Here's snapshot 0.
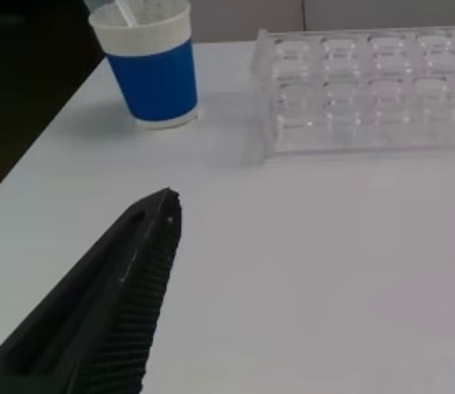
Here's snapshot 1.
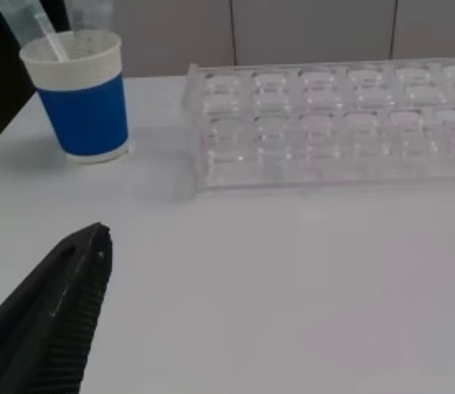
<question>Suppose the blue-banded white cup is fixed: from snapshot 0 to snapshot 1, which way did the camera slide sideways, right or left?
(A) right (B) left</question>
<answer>(A) right</answer>
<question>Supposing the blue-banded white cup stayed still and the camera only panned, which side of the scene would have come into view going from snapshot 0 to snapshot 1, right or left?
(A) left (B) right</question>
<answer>(B) right</answer>
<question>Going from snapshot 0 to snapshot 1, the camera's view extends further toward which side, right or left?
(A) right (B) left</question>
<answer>(A) right</answer>
